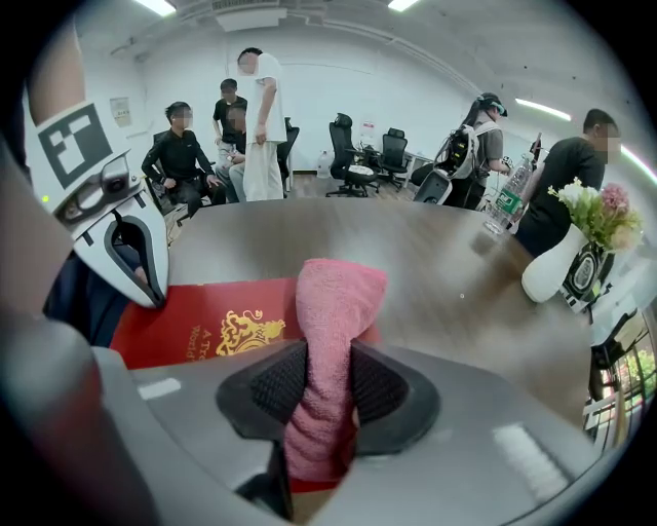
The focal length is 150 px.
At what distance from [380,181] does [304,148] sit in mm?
1647

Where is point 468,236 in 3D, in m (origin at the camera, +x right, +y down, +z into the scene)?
(0.406, -0.076, 0.356)

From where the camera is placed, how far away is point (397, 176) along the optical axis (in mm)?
2902

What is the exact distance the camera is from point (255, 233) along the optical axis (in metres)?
0.271

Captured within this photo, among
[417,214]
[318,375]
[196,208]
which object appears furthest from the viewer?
[196,208]

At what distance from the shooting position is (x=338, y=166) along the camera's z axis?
1.747 m

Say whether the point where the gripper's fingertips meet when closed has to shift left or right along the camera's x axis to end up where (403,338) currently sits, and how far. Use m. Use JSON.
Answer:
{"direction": "right", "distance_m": 0.095}

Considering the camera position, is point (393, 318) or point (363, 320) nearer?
point (363, 320)

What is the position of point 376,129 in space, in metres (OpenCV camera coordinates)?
(0.905, -2.529, 2.338)

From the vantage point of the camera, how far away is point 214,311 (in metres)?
0.119

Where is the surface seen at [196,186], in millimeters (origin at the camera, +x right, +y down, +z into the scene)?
(-1250, -727, 1114)

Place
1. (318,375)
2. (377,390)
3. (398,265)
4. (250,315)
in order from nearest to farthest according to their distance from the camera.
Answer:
1. (377,390)
2. (318,375)
3. (250,315)
4. (398,265)

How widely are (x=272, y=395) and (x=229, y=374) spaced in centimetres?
2.6

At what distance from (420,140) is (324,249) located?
3895mm

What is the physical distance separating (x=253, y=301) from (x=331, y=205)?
309 mm

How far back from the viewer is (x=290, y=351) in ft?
0.265

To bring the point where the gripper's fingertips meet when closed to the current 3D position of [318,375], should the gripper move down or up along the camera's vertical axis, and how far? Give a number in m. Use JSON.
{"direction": "down", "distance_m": 0.019}

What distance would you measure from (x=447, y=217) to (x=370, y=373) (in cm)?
54.8

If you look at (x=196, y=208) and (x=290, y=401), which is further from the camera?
(x=196, y=208)

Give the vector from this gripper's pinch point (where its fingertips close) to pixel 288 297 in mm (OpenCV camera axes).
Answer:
(-29, -22, 30)

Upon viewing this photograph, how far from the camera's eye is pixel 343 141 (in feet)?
5.275

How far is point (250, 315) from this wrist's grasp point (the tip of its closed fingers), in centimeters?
6.2

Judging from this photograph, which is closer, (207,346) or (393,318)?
(207,346)

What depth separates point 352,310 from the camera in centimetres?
10.3

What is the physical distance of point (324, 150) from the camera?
2548 millimetres

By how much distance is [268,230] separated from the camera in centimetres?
28.0

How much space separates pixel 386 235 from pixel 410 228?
84mm
